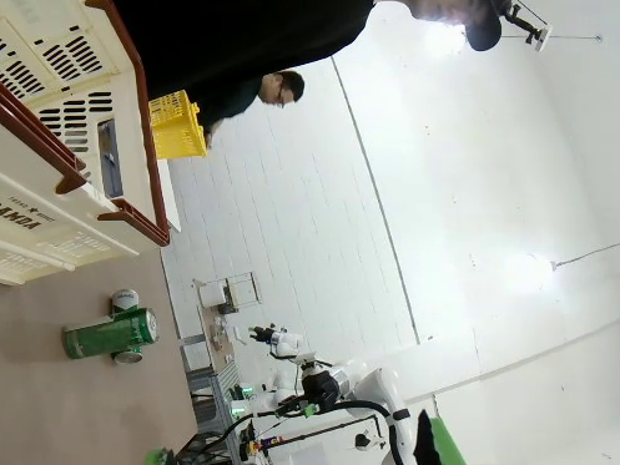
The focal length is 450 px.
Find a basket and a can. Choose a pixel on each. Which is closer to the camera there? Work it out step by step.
Basket: pixel (177, 132), depth ~ 134.4 cm
Can: pixel (127, 329), depth ~ 58.2 cm
Depths: 58.2 < 134.4
Closer to the camera: can
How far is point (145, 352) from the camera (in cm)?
93.5
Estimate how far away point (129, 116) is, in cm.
49.4
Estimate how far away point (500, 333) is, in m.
4.045
